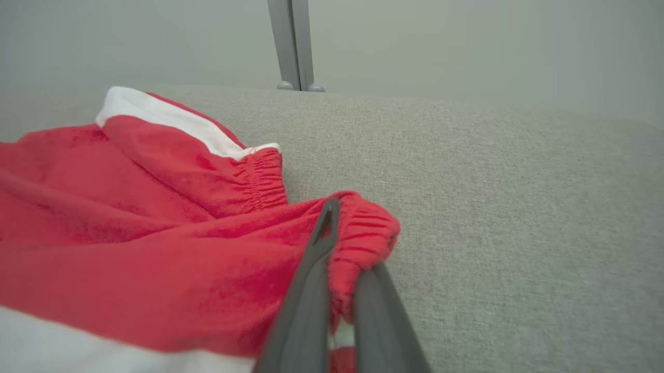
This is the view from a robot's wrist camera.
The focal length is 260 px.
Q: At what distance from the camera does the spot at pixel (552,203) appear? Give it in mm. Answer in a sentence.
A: Relative to the camera, the spot at pixel (552,203) sits at a depth of 162 mm.
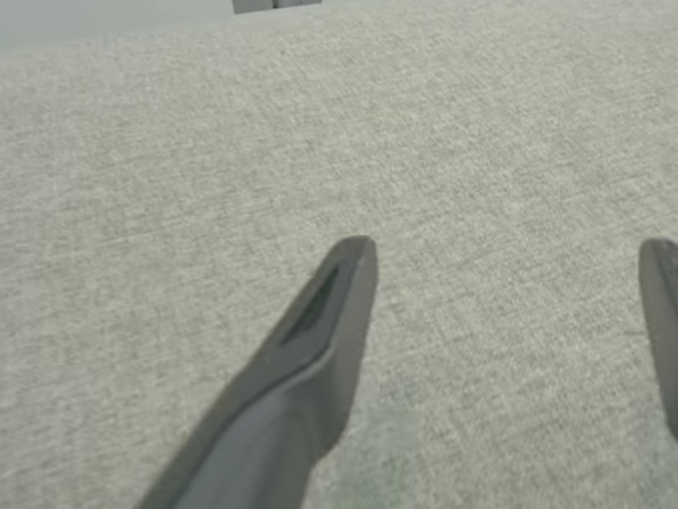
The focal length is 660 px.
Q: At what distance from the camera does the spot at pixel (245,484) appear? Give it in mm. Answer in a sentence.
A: Relative to the camera, the spot at pixel (245,484) sits at a depth of 71 mm.
